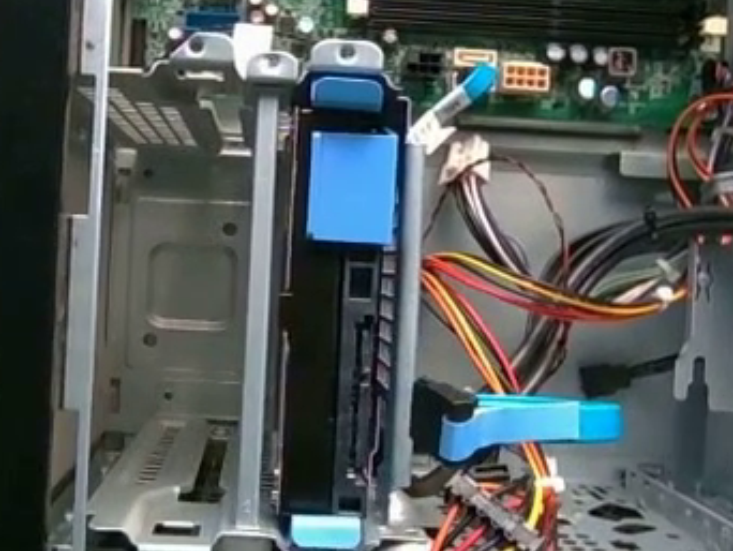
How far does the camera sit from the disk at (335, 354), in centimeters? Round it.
Roughly 21 cm from the viewpoint.
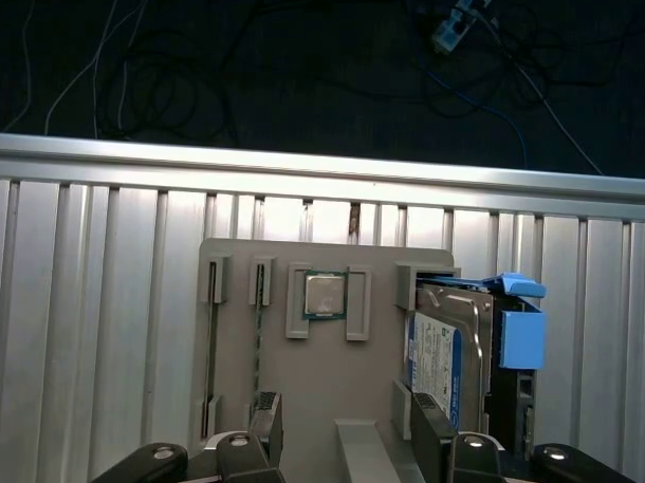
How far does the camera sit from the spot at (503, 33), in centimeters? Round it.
Roughly 120 cm from the viewpoint.
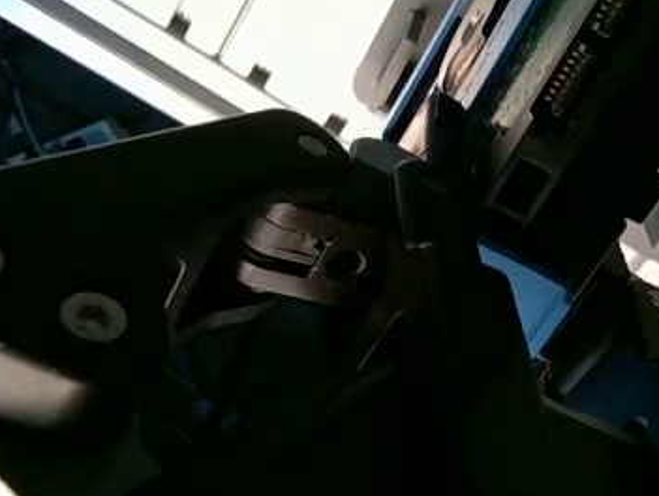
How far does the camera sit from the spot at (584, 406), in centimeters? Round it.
Roughly 12 cm from the viewpoint.
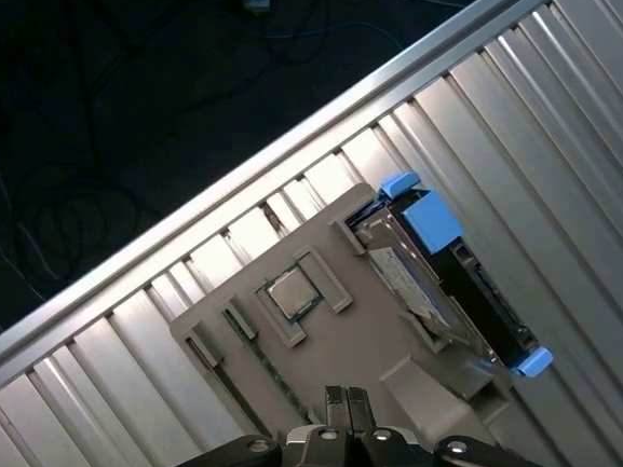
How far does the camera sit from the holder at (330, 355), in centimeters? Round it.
Roughly 35 cm from the viewpoint.
